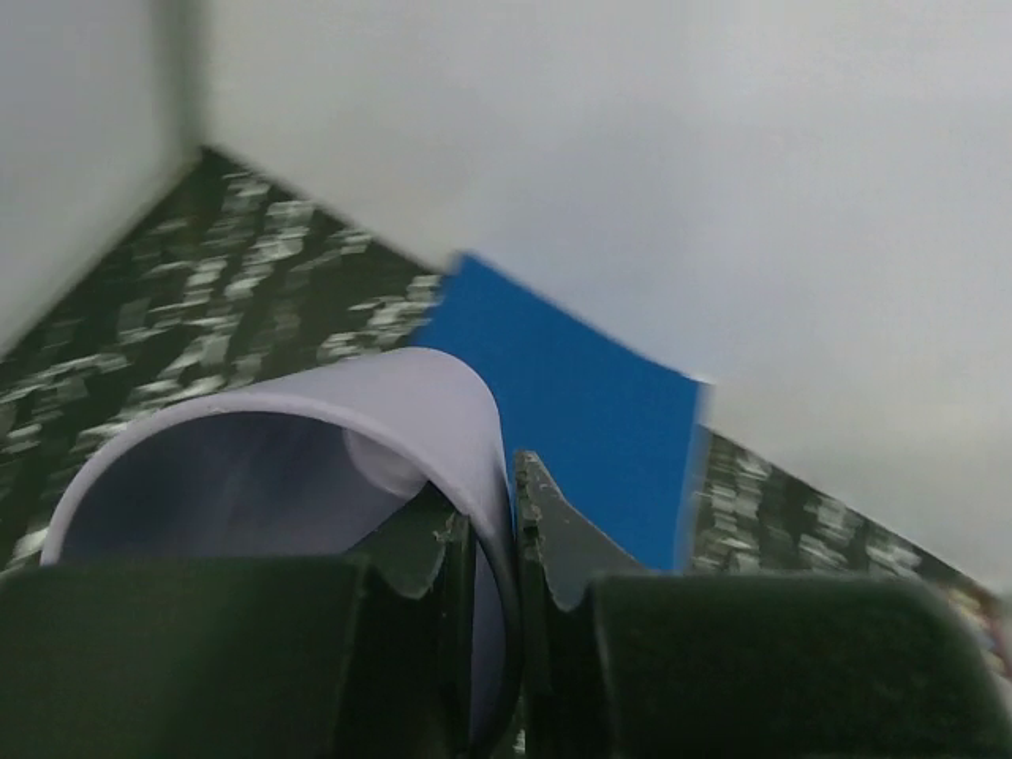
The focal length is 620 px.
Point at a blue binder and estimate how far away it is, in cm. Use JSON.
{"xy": [609, 418], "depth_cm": 61.8}
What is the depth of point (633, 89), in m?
0.454
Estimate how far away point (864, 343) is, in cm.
58.1
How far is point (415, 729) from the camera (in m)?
0.063
